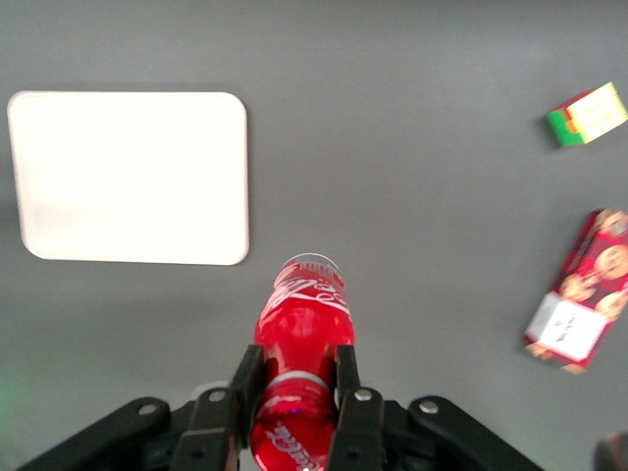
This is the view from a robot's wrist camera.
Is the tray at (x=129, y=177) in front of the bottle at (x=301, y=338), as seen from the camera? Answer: no
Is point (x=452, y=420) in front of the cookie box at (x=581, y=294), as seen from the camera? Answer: yes
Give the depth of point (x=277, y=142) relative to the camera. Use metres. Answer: 0.583 metres
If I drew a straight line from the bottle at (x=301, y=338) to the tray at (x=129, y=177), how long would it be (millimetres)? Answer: 547 millimetres
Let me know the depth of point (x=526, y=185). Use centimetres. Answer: 57.3 centimetres
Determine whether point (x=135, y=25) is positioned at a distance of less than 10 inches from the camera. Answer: no
